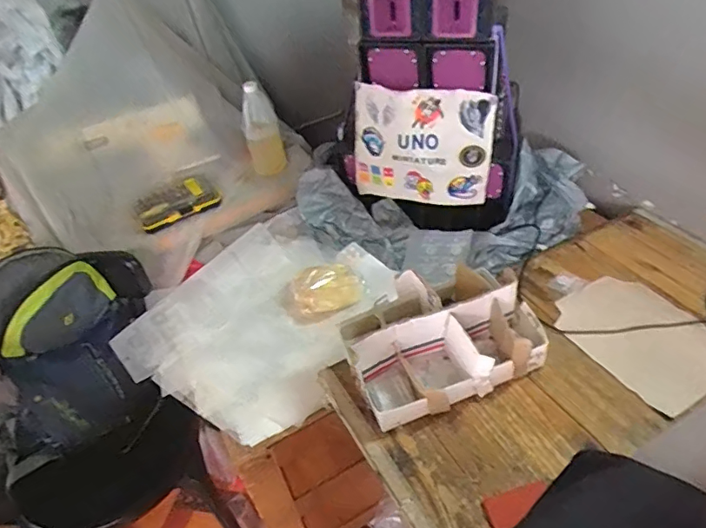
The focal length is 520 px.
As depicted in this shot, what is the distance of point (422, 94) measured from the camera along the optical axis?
989 mm

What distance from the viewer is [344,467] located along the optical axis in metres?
1.079

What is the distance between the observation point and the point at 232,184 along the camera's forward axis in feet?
4.177

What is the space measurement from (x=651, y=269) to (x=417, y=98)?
577 mm

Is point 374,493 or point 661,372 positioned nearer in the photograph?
point 661,372

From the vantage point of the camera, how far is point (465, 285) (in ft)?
3.097

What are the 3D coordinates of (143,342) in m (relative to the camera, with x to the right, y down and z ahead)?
(-0.442, 0.166, 1.089)

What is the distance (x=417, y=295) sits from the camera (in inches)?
36.97

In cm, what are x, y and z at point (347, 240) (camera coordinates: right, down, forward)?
(-1.4, -5.7, 123.7)

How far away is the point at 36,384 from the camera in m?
1.073

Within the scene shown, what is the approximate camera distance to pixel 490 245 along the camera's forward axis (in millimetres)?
1097

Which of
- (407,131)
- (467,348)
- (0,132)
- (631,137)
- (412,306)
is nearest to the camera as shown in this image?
(467,348)

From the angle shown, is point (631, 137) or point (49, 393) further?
point (631, 137)

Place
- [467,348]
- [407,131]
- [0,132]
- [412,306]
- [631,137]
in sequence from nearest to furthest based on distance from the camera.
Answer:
[467,348]
[412,306]
[407,131]
[0,132]
[631,137]

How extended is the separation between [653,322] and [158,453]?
3.342 feet

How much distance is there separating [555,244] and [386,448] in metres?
0.571

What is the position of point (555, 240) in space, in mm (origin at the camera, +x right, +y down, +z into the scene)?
(430, -51, 1100)

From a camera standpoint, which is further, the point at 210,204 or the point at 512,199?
the point at 210,204

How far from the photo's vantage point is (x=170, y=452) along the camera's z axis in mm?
1135

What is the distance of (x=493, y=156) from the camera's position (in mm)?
1062

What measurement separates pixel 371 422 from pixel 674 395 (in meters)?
0.461

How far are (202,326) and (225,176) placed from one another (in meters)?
0.389

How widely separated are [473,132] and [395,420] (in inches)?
22.55
